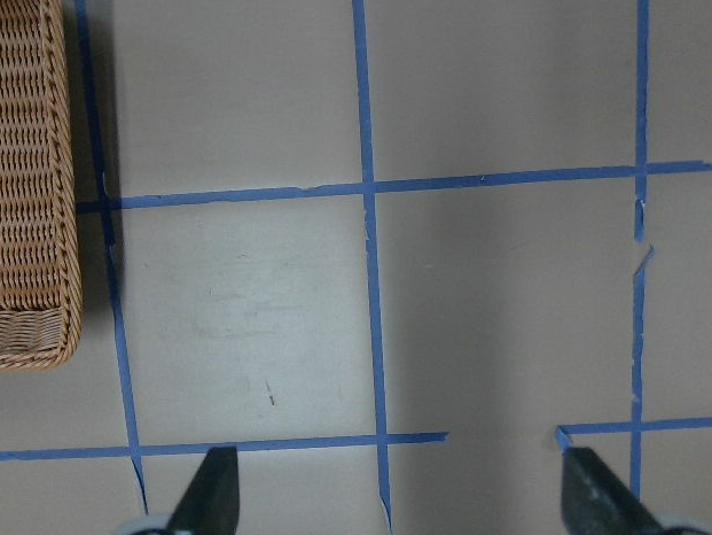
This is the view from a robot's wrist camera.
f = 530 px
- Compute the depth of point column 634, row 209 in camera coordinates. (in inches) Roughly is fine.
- 19 inches
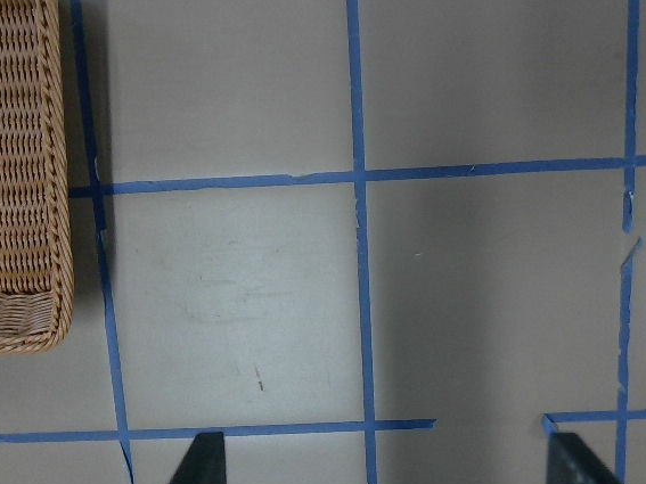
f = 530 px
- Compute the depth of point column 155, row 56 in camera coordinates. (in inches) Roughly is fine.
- 19 inches
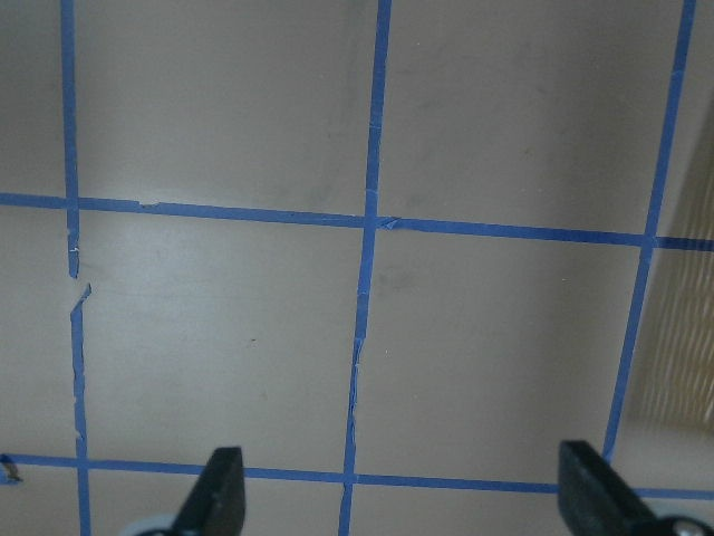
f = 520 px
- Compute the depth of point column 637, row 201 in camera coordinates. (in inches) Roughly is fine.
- 17 inches
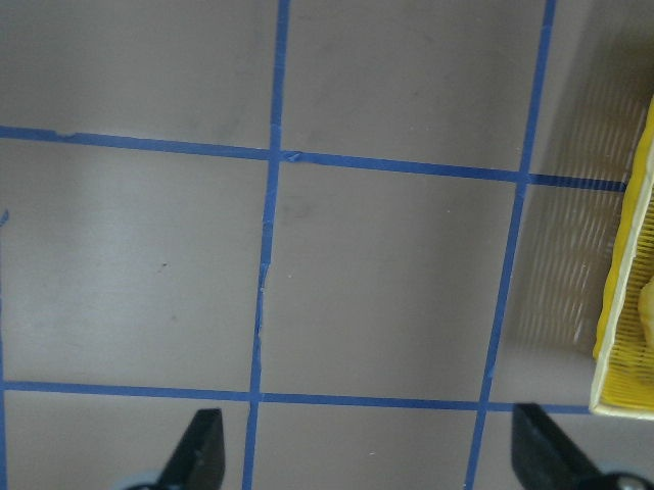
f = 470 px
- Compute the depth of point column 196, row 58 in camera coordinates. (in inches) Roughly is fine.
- 16 inches
